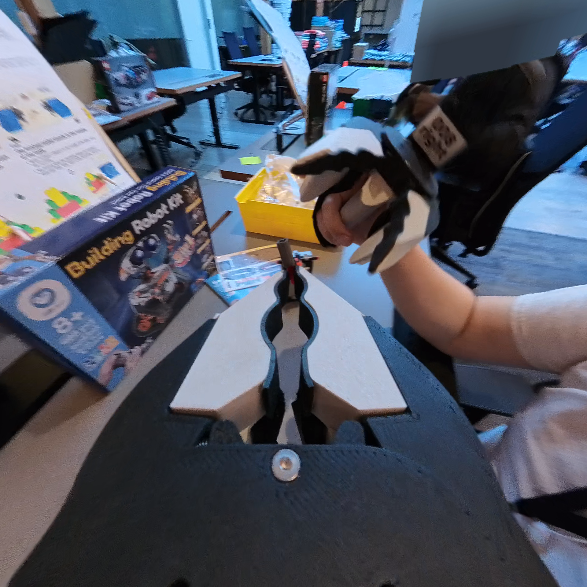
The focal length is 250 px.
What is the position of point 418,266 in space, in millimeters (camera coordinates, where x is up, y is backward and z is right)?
(38, -347, 176)

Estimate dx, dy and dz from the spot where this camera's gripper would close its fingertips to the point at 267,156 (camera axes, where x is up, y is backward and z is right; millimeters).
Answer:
(371, -542, -73)

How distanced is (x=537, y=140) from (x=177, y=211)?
1.48 meters

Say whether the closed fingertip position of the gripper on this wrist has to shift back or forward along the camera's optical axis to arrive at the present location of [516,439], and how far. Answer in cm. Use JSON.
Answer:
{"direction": "forward", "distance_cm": 15.3}

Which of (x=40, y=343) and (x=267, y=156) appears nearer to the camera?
(x=40, y=343)

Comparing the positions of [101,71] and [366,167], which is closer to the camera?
[366,167]

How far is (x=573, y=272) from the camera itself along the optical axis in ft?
5.48

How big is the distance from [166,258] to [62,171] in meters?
0.19

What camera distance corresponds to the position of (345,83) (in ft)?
5.58

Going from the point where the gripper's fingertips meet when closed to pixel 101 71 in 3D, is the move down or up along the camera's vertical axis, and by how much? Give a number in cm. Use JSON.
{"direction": "up", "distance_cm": 132.6}

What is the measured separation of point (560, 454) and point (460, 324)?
0.17 meters

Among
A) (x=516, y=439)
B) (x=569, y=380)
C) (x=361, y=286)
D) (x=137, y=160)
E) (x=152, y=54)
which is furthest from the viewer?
(x=152, y=54)

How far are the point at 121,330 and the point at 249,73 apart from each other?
5074mm

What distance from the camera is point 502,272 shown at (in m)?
1.67

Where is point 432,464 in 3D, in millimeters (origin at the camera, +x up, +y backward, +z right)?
(-37, -53, 30)

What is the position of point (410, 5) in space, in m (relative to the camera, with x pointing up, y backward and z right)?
(2.989, -2.552, 1.212)

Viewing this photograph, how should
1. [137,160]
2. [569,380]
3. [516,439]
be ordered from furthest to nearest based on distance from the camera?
1. [137,160]
2. [516,439]
3. [569,380]

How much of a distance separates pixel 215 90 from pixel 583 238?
11.578 feet

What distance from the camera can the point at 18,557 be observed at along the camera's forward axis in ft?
0.87

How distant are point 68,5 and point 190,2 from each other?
2.64m

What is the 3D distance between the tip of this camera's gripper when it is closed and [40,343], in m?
0.31

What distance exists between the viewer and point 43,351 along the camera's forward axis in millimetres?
279

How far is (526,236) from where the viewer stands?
195.8 centimetres

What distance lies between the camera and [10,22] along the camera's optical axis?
1.098ft

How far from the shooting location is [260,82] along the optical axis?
397.3 centimetres

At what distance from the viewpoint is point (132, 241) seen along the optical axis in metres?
0.34

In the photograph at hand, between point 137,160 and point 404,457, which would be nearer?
point 404,457
